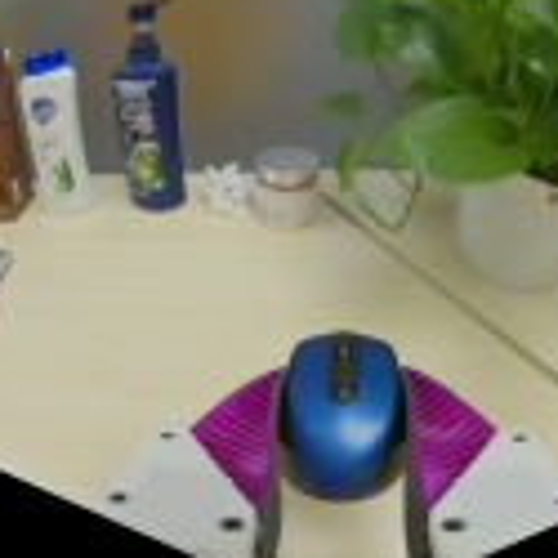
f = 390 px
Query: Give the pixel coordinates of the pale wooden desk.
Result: 154,310
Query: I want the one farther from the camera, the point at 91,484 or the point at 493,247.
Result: The point at 493,247
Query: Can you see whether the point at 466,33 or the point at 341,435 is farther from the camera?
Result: The point at 466,33
